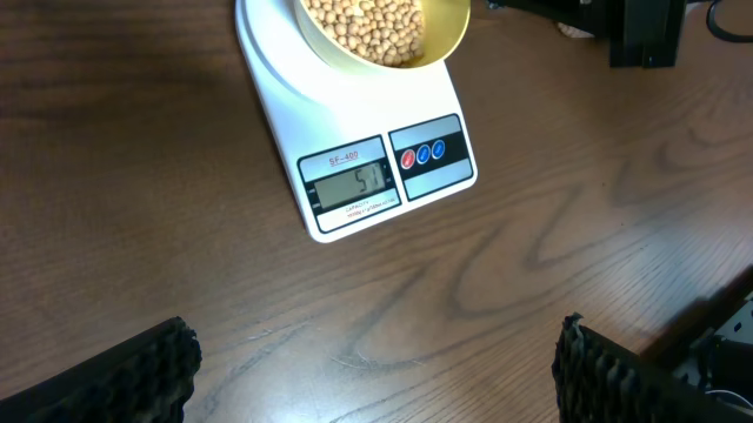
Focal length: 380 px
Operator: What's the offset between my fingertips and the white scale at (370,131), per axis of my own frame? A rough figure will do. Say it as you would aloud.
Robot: Left by zero inches, up by zero inches, forward by eight inches.
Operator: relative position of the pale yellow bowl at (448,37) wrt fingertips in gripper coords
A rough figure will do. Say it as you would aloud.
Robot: Right by two inches, up by three inches, forward by eight inches.
